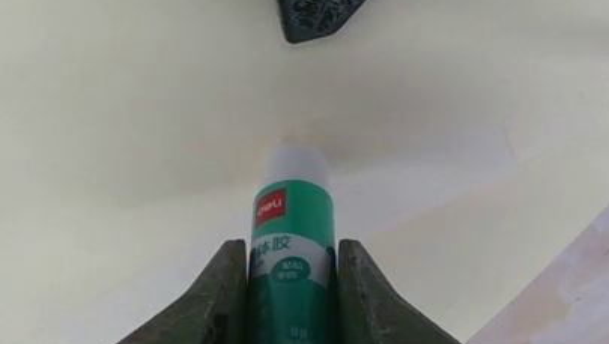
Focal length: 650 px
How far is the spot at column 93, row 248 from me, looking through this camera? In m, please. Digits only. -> 0.174
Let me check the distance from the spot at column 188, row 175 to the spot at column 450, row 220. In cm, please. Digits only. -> 8.2
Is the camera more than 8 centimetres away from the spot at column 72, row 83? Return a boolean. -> True
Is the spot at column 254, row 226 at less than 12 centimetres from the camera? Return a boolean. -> False
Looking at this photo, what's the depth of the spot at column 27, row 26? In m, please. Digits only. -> 0.143
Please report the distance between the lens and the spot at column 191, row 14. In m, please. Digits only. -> 0.150
